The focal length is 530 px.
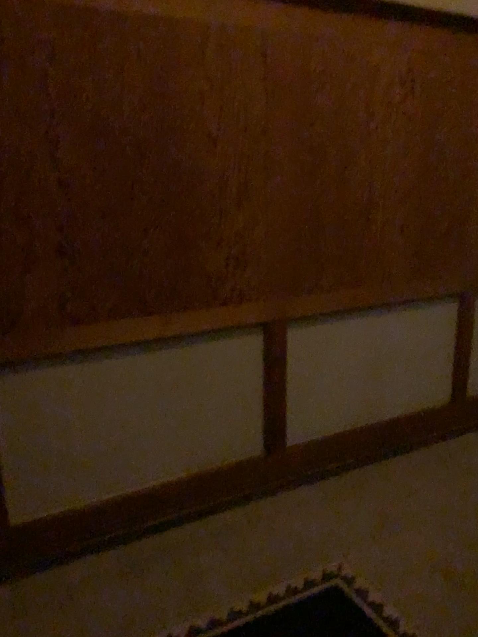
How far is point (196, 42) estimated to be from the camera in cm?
199

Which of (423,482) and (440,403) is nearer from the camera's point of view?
(423,482)

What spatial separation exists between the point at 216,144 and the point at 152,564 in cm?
169

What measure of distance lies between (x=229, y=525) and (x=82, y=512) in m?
0.63

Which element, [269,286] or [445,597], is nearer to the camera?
[445,597]

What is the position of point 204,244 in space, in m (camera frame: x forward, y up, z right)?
(2.20, 0.28, -0.14)

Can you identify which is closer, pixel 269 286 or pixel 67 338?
pixel 67 338

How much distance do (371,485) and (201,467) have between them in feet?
2.82

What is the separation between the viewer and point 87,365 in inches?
82.7

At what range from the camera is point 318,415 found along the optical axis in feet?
8.87

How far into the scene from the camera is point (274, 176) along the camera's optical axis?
7.46 feet

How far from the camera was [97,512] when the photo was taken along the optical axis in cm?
223

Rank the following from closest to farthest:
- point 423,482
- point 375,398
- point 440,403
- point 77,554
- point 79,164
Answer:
point 79,164
point 77,554
point 423,482
point 375,398
point 440,403

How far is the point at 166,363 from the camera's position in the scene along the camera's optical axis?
7.42 ft

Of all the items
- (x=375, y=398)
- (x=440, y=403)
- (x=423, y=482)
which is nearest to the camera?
(x=423, y=482)

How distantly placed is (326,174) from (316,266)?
0.42 m

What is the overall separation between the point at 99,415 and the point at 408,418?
1.75 m

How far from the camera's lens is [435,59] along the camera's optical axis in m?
2.55

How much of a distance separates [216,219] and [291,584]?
4.75 ft

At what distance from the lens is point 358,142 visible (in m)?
2.44

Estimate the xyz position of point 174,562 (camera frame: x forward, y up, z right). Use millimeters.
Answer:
(2109, -997, -253)

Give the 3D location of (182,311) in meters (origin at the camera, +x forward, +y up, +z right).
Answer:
(2.21, 0.00, -0.23)

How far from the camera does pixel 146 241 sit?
6.83 ft
